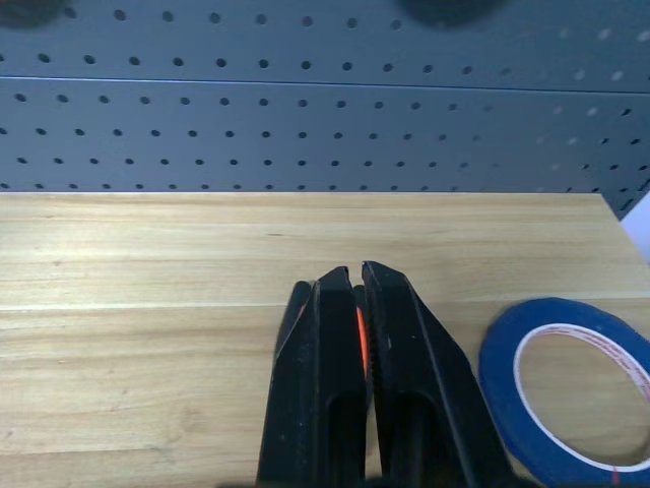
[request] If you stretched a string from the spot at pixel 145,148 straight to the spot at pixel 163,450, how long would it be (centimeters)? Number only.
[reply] 19.8
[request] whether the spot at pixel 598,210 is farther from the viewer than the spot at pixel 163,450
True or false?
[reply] True
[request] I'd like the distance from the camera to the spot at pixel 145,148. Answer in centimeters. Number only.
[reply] 28.0
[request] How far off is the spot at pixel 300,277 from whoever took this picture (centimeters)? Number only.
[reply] 25.0
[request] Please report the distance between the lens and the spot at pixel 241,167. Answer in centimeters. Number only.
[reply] 29.3
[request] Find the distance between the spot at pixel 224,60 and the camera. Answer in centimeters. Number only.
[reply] 23.6
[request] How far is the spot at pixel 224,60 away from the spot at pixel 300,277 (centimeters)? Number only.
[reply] 13.9
